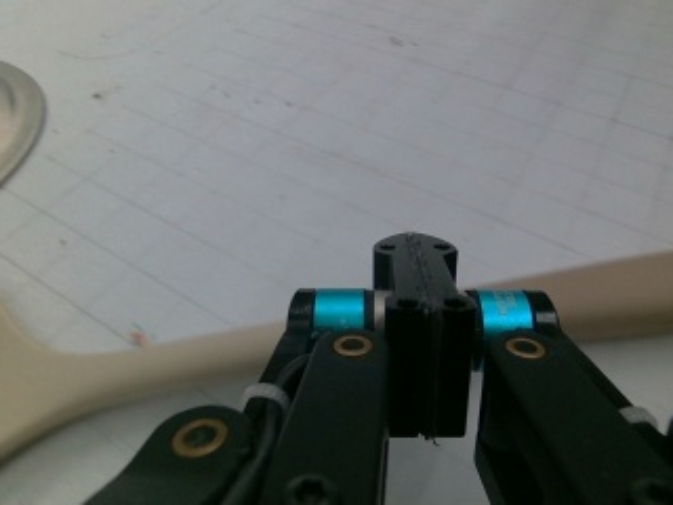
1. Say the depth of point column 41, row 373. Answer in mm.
116
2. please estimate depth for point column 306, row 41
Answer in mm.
238
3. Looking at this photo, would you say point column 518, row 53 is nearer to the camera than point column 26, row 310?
nope
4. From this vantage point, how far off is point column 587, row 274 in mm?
116
